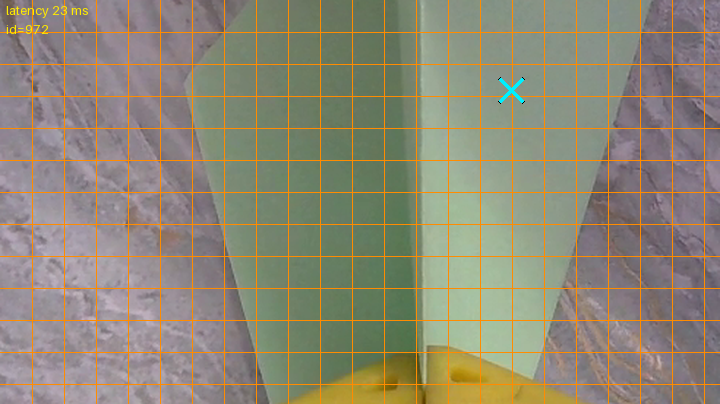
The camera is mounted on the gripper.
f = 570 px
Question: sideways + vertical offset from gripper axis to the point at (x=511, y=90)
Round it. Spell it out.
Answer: One inch to the right / one inch up.

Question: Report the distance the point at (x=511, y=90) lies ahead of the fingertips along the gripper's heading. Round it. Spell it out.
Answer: Three inches.

